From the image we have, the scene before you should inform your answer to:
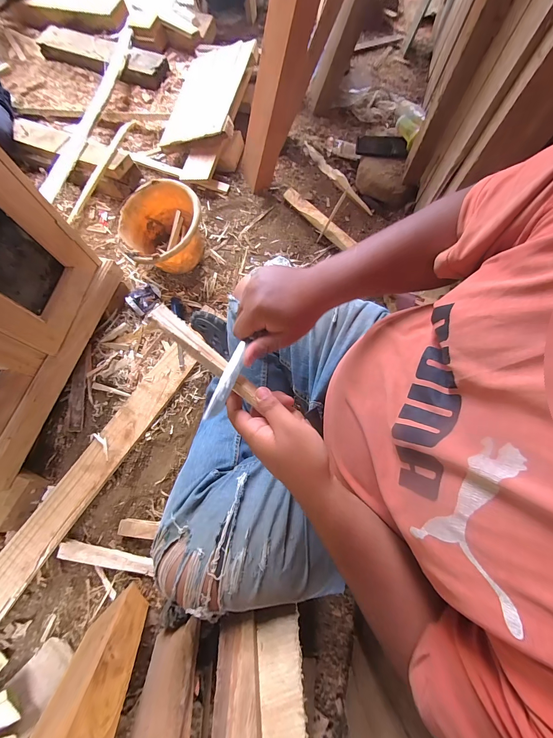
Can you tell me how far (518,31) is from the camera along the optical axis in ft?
1.566

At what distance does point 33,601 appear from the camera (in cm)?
65.1

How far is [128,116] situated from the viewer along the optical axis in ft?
3.538

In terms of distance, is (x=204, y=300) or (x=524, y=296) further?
(x=204, y=300)

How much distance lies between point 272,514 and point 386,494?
200mm

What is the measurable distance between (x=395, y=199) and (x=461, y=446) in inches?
35.35

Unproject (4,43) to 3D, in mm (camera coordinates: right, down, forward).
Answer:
(-1219, -1462, 1285)

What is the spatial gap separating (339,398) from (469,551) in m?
0.221

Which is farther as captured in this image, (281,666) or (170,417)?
(170,417)

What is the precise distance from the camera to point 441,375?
11.71 inches

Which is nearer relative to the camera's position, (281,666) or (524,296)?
(524,296)

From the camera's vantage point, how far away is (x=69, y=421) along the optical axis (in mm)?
766

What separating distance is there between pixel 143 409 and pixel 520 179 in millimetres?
833

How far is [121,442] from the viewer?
2.463ft

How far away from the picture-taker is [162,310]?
13.60 inches

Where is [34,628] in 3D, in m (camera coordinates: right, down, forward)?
(-0.533, 0.573, 0.631)

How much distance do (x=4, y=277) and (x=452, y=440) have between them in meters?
0.813

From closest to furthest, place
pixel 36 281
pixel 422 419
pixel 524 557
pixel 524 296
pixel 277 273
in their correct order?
pixel 524 557
pixel 524 296
pixel 422 419
pixel 277 273
pixel 36 281

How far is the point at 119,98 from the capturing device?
113.8cm

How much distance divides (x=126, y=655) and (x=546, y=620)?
0.636 metres

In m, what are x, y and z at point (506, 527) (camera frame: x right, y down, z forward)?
(0.152, 0.105, 0.189)

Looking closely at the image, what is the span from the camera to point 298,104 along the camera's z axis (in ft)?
3.646

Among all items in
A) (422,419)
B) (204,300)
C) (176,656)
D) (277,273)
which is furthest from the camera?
(204,300)
